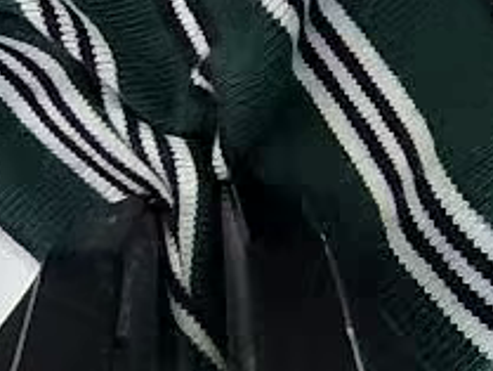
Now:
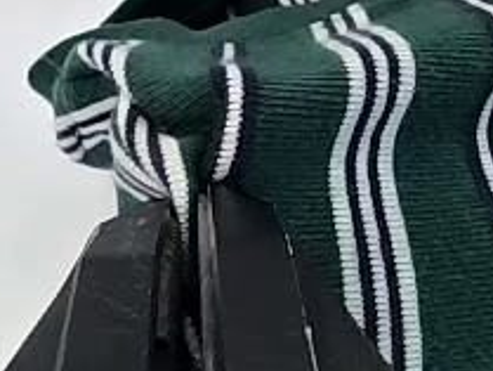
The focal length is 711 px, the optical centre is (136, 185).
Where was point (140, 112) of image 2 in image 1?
moved
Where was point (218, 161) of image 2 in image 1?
moved
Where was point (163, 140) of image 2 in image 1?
moved
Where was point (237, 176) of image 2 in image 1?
on the gripper
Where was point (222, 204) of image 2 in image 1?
on the gripper
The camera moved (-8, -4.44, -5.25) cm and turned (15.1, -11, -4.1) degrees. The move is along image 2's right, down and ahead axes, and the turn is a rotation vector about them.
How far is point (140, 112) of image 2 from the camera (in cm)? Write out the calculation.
In image 1: it moved, so can't triangulate
Depth: about 9.7 cm
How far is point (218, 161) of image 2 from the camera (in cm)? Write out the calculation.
In image 1: it moved, so can't triangulate
Depth: about 9.4 cm
